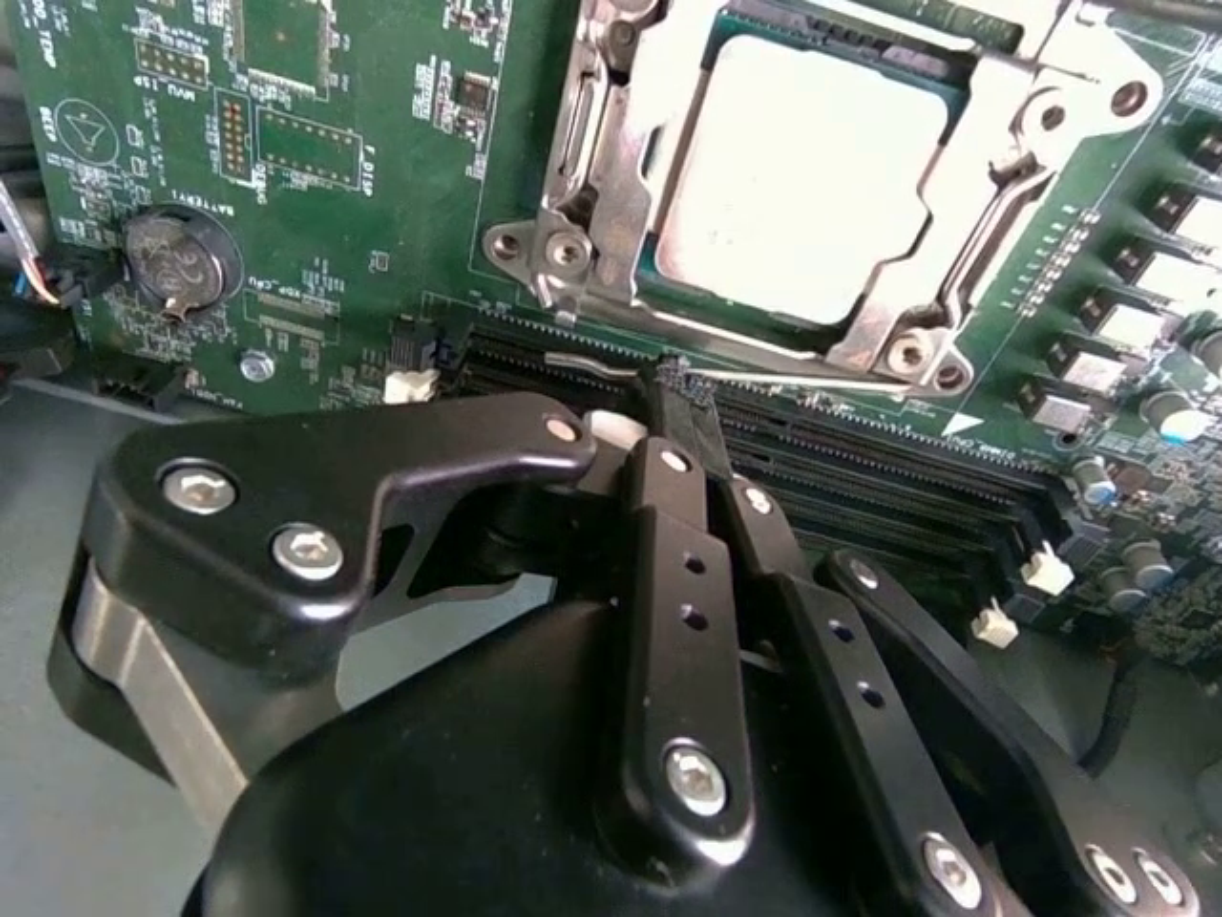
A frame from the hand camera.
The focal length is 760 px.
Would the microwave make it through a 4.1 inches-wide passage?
not in this picture
